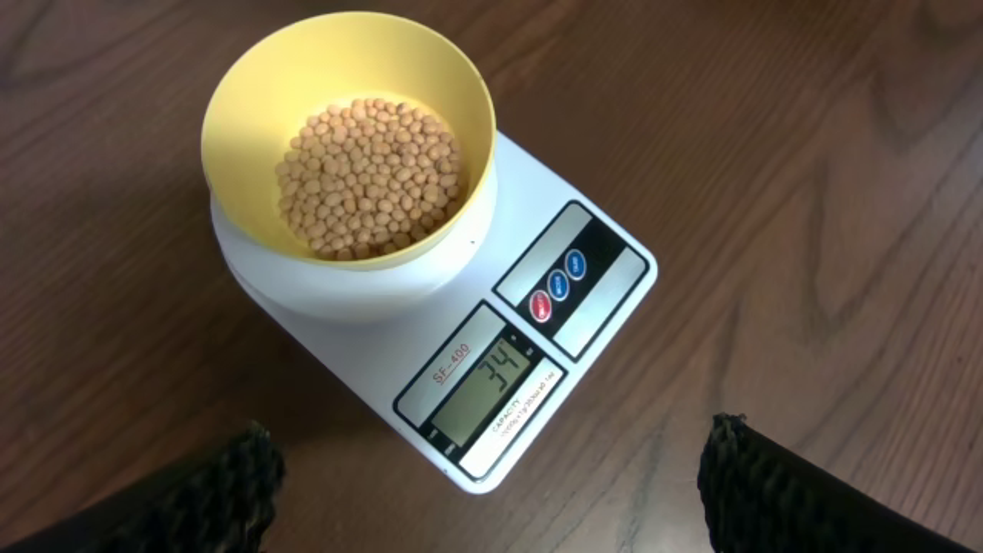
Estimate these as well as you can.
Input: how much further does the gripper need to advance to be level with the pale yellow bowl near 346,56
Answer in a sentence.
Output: The forward distance from the fingertips along the approach axis to the pale yellow bowl near 346,56 is 18.6 centimeters.
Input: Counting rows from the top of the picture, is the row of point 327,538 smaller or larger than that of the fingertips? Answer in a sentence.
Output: The row number is larger for point 327,538.
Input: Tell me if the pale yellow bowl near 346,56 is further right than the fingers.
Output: no
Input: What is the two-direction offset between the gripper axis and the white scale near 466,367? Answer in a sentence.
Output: The in-plane displacement from the gripper axis to the white scale near 466,367 amounts to 1.4 centimeters to the left and 7.2 centimeters down.
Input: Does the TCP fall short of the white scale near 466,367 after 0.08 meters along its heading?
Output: yes
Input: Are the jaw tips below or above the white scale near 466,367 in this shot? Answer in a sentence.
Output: In the shot, the jaw tips are below the white scale near 466,367.
